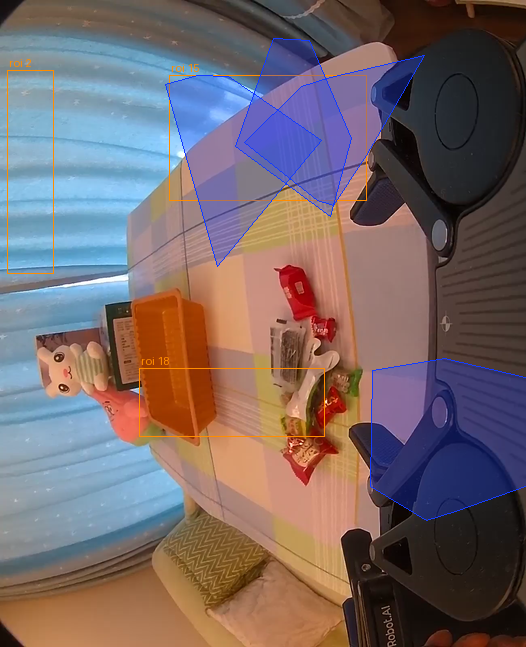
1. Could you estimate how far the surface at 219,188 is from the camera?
45.6 cm
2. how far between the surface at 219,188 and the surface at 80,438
97.6 cm
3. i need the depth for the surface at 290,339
35.6 cm
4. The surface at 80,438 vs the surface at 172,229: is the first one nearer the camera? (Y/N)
N
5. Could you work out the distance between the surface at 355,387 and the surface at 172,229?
48.4 cm
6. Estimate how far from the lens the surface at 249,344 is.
44.5 cm
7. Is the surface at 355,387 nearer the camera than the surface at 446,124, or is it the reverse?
The surface at 446,124
